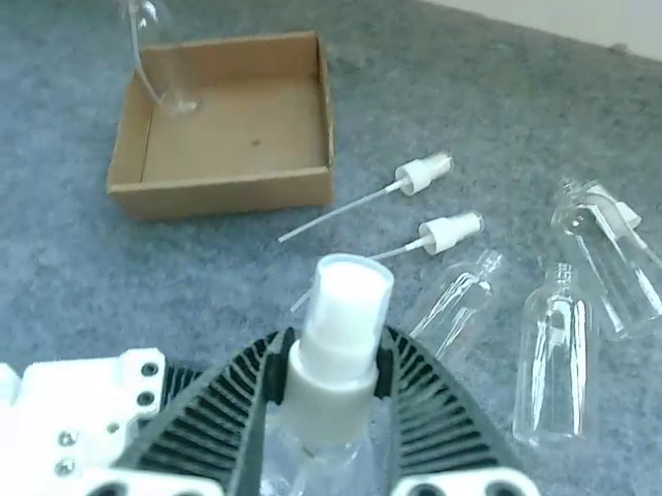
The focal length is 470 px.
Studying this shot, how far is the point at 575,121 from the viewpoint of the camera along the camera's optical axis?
382mm

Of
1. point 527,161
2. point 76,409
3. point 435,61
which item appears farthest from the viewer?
point 435,61

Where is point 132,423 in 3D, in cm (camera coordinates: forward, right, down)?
(15.0, -6.7, 5.6)

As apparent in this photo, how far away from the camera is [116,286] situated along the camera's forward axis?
12.68 inches

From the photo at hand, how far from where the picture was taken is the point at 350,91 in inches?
16.05

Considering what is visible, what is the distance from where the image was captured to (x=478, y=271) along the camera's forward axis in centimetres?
31.9

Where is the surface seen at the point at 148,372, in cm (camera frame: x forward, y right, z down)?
(16.3, -6.8, 4.3)

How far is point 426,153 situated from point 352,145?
6.0 centimetres

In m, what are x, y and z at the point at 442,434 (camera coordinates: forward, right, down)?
(0.089, 0.019, 0.035)

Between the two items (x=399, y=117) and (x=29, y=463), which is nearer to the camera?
(x=29, y=463)

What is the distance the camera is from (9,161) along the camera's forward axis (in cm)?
38.1

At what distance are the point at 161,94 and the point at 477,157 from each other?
0.269m

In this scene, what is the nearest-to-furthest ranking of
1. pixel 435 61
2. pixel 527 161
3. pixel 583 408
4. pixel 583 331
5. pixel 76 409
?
pixel 76 409 → pixel 583 408 → pixel 583 331 → pixel 527 161 → pixel 435 61

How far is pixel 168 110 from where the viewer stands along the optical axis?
0.400 metres

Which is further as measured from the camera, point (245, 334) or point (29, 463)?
point (245, 334)

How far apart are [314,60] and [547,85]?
20.1 cm

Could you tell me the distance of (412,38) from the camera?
43.8 centimetres

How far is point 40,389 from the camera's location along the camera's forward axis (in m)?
0.144

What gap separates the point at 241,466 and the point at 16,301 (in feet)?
1.032

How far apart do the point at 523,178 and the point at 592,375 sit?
150 mm

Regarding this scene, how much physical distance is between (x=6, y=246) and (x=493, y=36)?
1.454 feet

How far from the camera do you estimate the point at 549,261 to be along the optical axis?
0.321m
